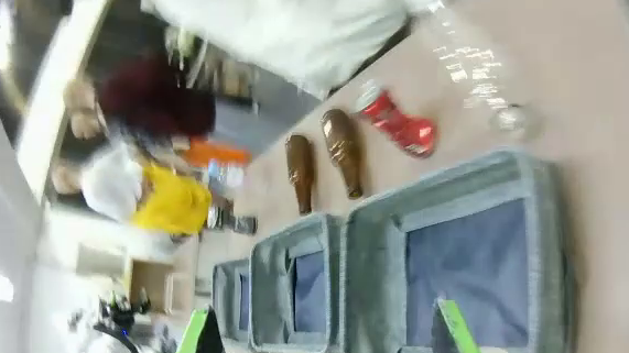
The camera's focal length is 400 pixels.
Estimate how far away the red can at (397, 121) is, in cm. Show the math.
Actual span ≈ 12.4 cm
Edges: (360, 95), (433, 147)
Span in the image = √((433 − 360)² + (147 − 95)²) = 90 px
Depth = focal length × actual span / span in the image = 400 × 12.4 / 90 = 55.1 cm
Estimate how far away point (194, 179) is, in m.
2.770
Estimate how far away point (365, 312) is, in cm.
53.7
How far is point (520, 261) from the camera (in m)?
0.383
